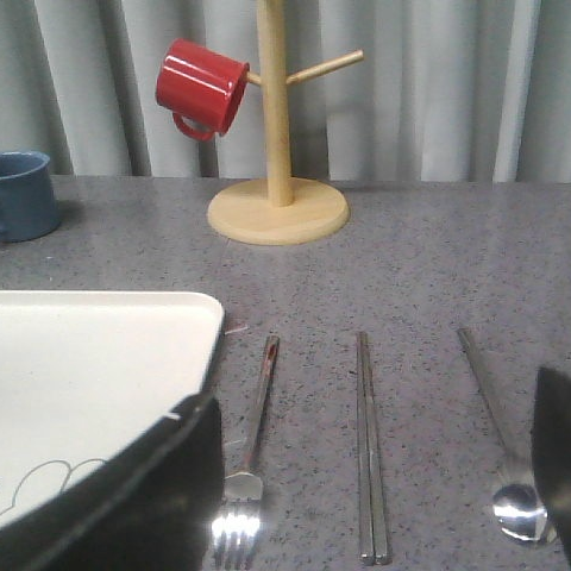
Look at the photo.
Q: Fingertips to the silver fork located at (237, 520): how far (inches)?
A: Roughly 9.1 in.
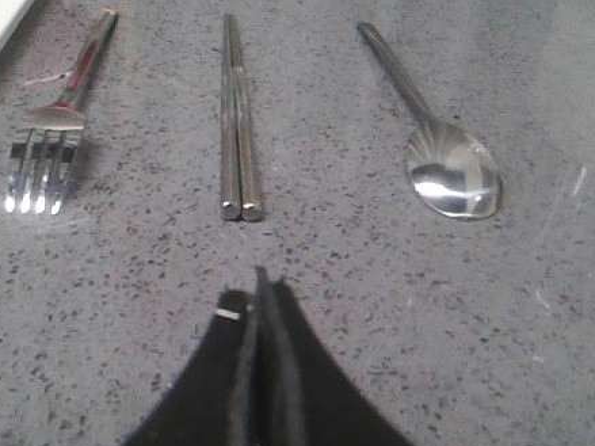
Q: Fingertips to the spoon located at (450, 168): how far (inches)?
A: Roughly 7.0 in.
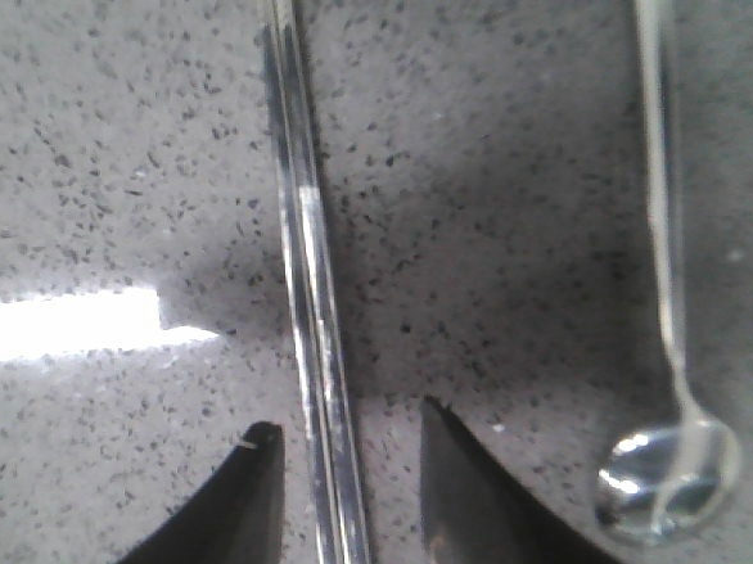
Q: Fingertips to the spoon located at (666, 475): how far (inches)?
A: Roughly 3.8 in.
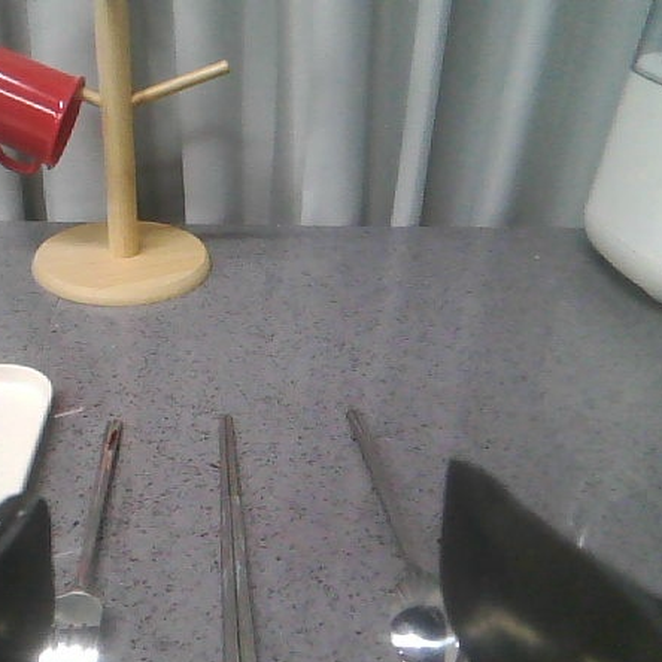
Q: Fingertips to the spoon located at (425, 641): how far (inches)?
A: Roughly 9.5 in.
